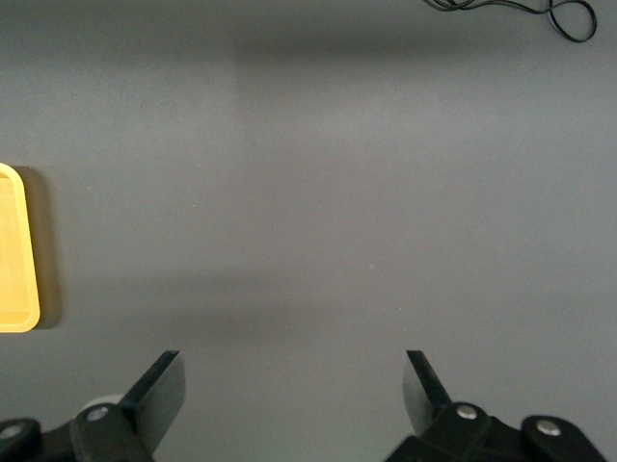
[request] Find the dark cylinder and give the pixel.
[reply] Dark cylinder not visible.
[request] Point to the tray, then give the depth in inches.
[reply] 14,260, 23 inches
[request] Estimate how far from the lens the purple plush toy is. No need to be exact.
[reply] No purple plush toy in this image.
